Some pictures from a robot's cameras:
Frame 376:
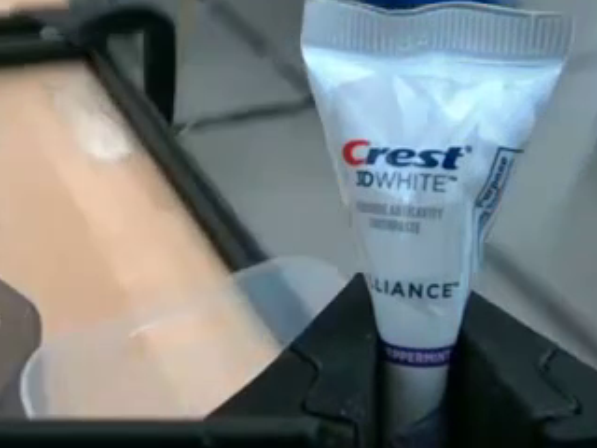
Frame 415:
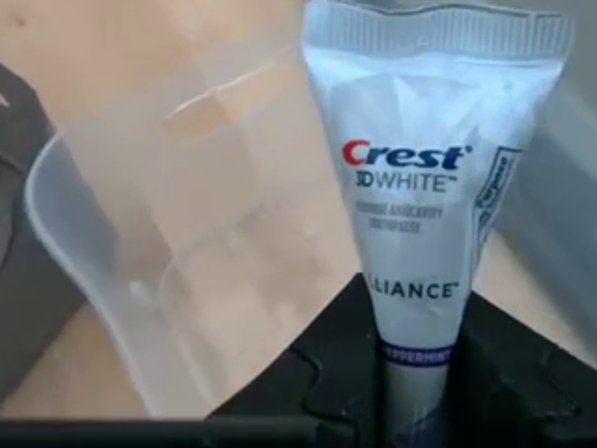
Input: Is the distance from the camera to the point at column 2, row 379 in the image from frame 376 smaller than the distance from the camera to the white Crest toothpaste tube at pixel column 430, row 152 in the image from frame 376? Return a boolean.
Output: false
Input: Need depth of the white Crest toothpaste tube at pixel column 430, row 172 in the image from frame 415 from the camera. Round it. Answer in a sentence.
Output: Along the camera's viewing axis, the white Crest toothpaste tube at pixel column 430, row 172 in the image from frame 415 is 7 centimetres out.
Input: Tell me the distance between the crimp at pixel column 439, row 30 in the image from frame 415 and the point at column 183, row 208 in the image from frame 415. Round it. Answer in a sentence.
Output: The straight-line distance between the crimp at pixel column 439, row 30 in the image from frame 415 and the point at column 183, row 208 in the image from frame 415 is 17 centimetres.
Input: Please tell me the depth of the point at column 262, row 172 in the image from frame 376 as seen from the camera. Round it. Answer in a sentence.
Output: The camera sees the point at column 262, row 172 in the image from frame 376 at a depth of 183 centimetres.
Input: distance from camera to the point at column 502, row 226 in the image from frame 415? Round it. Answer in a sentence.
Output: Looking through the camera, the point at column 502, row 226 in the image from frame 415 is about 22 centimetres away.
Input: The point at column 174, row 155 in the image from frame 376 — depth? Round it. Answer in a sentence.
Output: The camera is separated from the point at column 174, row 155 in the image from frame 376 by 45 centimetres.
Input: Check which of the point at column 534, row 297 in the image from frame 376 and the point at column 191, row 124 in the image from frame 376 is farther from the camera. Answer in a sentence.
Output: Comparing the point at column 534, row 297 in the image from frame 376 with the point at column 191, row 124 in the image from frame 376, the object at greater depth is the point at column 191, row 124 in the image from frame 376.
